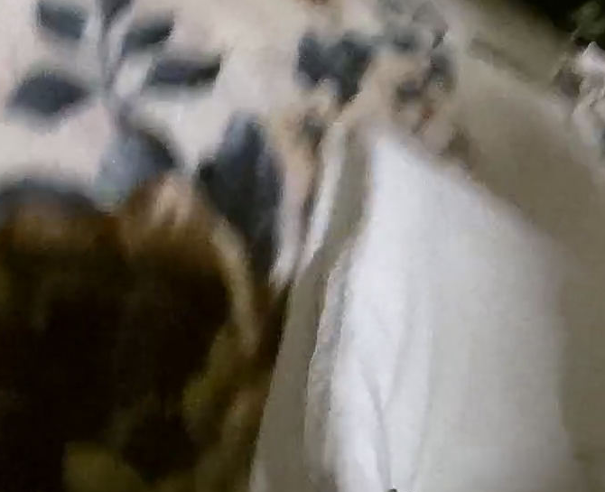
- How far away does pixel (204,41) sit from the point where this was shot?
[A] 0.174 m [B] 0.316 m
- [A]
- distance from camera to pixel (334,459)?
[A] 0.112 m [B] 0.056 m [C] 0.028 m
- [A]
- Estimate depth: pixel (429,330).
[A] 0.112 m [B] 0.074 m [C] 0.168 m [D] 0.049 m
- [C]
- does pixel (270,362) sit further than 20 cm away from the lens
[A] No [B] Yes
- [A]
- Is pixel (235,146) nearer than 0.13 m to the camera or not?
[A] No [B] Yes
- [A]
